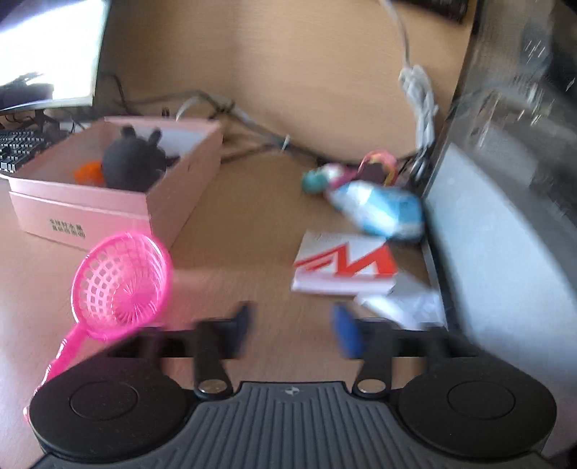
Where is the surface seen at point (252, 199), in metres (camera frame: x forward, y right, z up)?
(0.307, -0.049, 0.054)

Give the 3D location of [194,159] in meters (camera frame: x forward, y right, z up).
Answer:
(0.239, -0.097, 0.084)

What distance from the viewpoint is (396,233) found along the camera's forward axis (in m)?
0.255

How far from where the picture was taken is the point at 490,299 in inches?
5.71

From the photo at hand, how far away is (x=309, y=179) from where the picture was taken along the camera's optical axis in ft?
1.078

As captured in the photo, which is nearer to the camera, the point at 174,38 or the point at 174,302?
the point at 174,302

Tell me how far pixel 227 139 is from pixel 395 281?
36.1cm

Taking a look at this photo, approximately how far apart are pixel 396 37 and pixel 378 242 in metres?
0.301

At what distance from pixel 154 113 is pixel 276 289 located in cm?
42.9

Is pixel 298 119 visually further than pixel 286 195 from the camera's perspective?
Yes

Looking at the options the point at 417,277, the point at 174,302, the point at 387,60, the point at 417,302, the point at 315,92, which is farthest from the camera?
the point at 315,92

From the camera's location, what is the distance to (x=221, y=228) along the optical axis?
0.840 feet

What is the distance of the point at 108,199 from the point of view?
0.164 metres

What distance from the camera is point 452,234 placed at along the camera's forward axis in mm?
230

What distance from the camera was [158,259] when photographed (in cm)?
15.9

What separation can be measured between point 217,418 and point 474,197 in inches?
9.69

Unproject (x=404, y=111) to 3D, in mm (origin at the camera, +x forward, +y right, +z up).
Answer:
(338, 163, 199)

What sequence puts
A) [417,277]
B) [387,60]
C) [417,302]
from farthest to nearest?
[387,60] → [417,277] → [417,302]

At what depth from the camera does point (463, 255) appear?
7.82 inches

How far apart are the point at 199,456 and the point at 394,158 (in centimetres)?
42.0

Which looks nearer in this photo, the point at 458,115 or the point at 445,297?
the point at 445,297

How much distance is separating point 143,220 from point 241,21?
35.7cm

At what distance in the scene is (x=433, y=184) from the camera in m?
0.300
